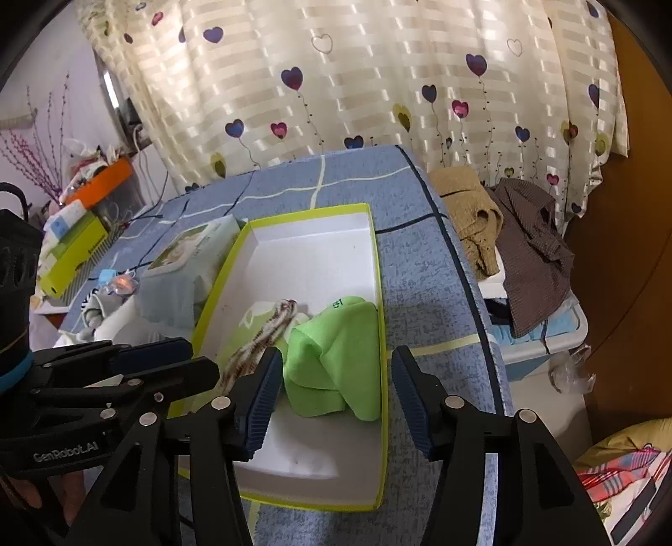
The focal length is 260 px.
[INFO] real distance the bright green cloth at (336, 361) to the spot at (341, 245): 155 millimeters
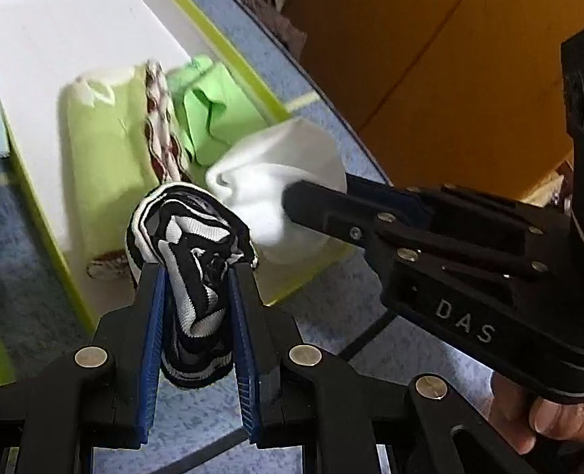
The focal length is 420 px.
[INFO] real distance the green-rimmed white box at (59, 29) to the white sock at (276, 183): 197 millimeters
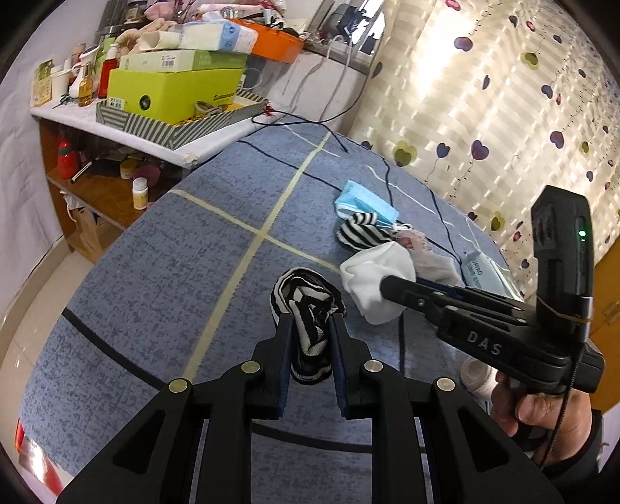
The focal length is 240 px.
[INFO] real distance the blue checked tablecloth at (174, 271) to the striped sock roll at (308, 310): 110 millimeters
